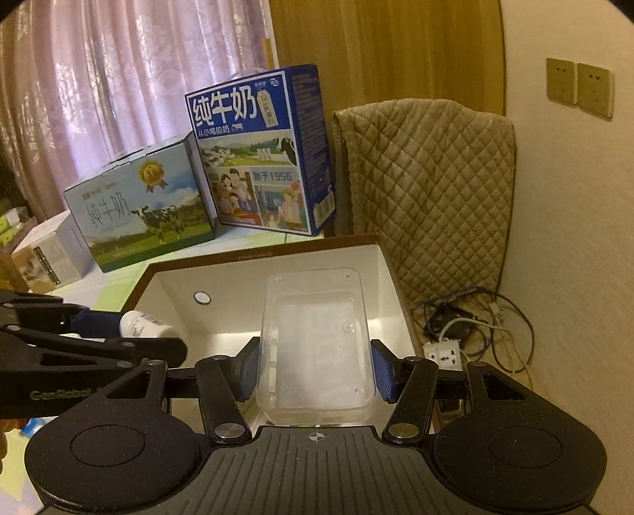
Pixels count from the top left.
[INFO] point (203,138) distance from lens (centimeters): 47.3
[INFO] depth at point (75,238) (centimeters): 52.0
[INFO] farther of point (354,291) and point (356,368): point (354,291)
[INFO] depth to point (489,201) (centimeters): 58.6
[INFO] point (421,252) depth estimate (centimeters): 64.5
[INFO] camera range to point (278,241) (centimeters): 51.2
[INFO] point (75,238) ↔ point (489,201) distance (centimeters): 96.1
